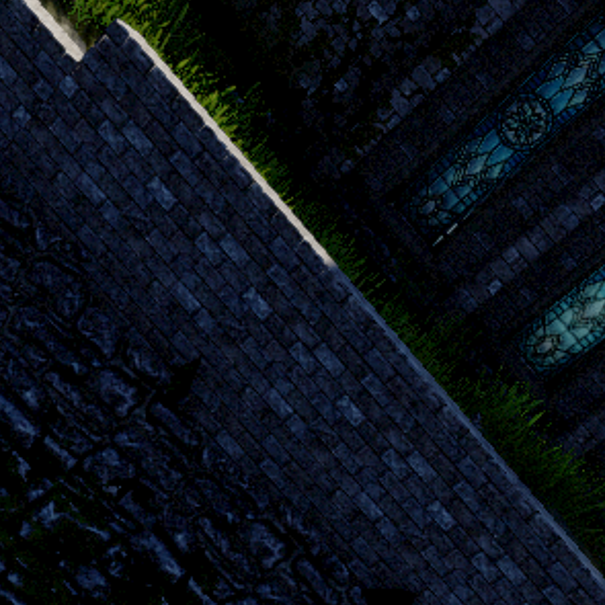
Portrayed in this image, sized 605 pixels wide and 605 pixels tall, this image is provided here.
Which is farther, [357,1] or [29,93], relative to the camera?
[357,1]

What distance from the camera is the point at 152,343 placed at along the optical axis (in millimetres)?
7265

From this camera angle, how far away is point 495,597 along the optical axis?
6722 millimetres

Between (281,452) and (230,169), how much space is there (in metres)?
3.02

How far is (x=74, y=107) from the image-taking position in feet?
23.6

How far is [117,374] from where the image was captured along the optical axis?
726 centimetres

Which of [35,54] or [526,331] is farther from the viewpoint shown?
[526,331]

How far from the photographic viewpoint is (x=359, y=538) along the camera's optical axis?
22.9 ft

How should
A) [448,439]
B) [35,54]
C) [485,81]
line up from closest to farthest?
[448,439], [35,54], [485,81]

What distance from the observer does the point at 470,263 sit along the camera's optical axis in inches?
423

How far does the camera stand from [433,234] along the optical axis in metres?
11.0

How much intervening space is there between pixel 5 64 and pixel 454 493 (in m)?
6.47

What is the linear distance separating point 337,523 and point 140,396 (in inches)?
102

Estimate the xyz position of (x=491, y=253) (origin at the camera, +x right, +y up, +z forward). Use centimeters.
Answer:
(306, 73, 1066)

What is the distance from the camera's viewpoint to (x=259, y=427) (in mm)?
7101

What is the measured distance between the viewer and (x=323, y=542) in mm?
7054

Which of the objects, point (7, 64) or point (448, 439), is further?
point (7, 64)

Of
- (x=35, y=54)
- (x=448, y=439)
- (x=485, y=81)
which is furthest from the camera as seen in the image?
(x=485, y=81)

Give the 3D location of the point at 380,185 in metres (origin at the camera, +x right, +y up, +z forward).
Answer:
(1.29, 1.81, 10.93)

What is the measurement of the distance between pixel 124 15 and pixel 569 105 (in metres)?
6.59

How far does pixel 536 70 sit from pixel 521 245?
2655mm

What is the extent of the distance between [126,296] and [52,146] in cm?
171

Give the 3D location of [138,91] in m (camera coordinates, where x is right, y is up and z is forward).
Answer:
(-1.64, 2.06, 7.04)
